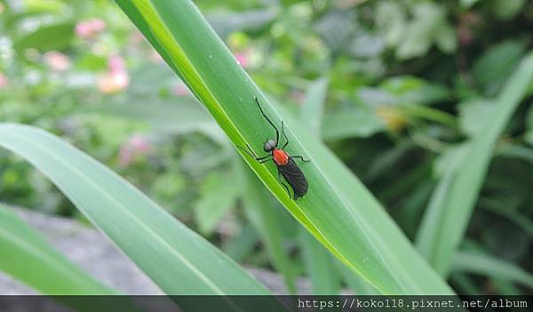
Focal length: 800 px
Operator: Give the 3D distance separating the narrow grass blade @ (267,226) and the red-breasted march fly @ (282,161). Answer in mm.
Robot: Straight line: 81 millimeters.
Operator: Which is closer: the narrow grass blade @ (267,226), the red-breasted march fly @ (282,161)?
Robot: The red-breasted march fly, by the look of it.
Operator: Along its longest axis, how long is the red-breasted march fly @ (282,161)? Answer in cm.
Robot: It comes to about 1.7 centimeters.
